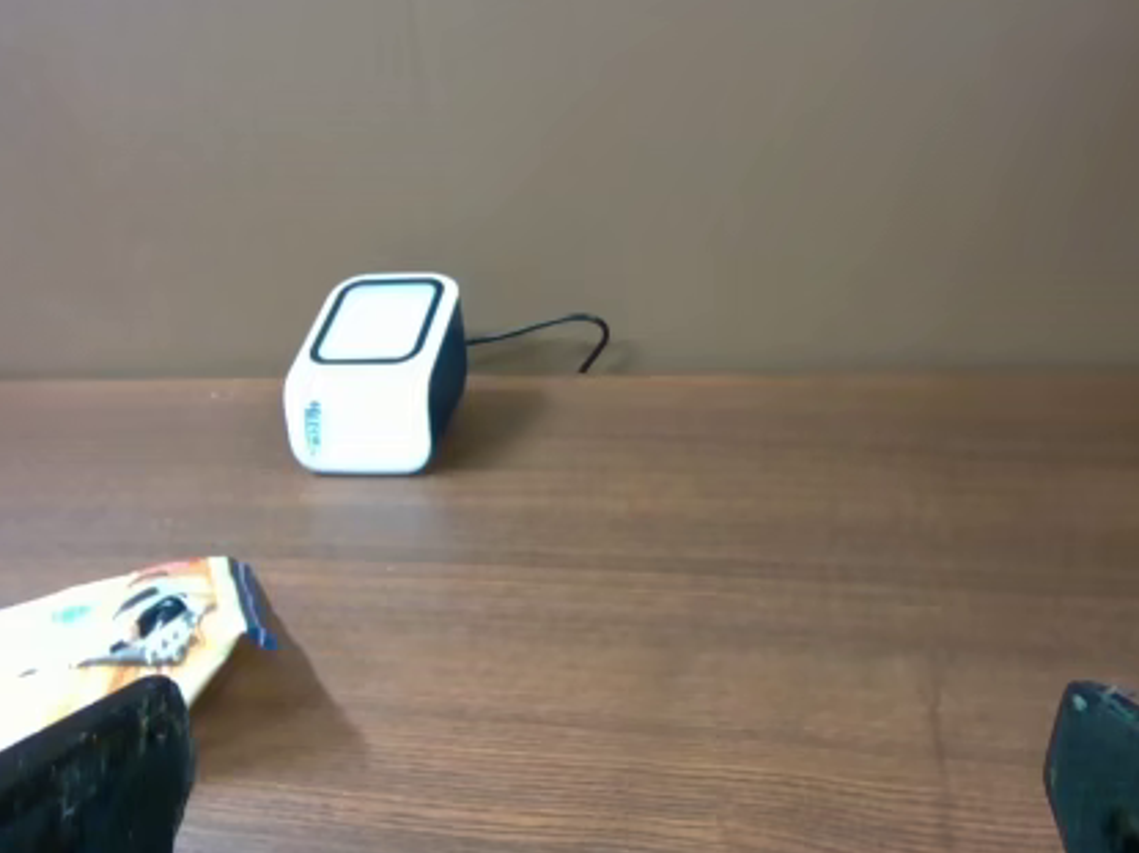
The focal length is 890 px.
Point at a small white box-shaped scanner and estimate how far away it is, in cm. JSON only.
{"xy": [374, 379], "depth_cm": 51.1}
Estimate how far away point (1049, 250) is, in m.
0.572
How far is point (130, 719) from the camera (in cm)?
8.4
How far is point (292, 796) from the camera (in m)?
0.318
